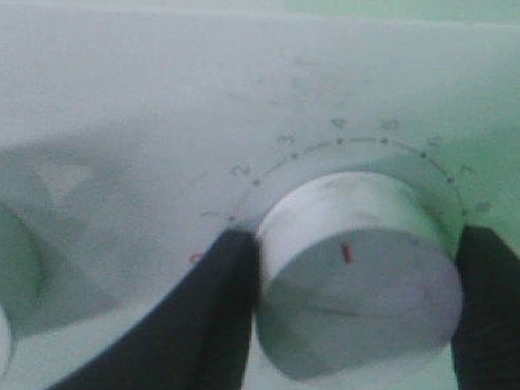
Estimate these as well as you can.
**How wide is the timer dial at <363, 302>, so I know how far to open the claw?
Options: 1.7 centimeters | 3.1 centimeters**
3.1 centimeters

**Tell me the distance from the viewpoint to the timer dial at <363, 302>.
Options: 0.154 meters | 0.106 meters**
0.106 meters

